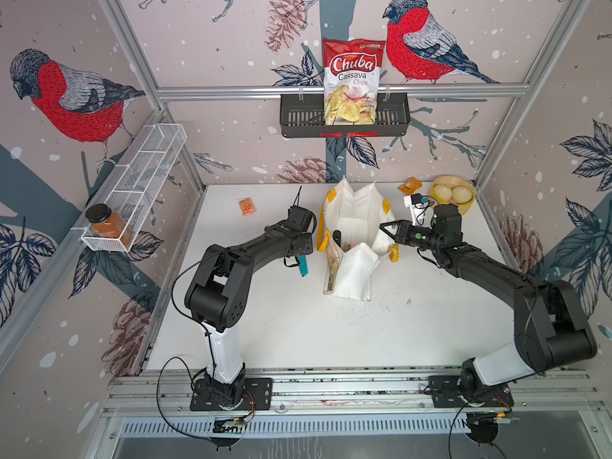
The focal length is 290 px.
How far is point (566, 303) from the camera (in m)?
0.462
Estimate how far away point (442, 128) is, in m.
1.112
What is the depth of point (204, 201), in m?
1.194
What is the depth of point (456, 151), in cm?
119.0
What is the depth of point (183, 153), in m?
1.116
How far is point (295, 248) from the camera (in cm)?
72.5
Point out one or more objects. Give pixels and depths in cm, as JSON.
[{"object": "clear acrylic shelf", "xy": [155, 148], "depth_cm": 91.0}, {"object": "orange wrapped candy", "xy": [411, 184], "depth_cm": 121.4}, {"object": "orange snack packet", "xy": [247, 206], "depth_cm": 113.7}, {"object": "yellow bowl with buns", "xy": [454, 190], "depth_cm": 112.5}]
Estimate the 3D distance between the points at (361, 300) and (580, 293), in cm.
59.3
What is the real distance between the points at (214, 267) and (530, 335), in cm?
53.3
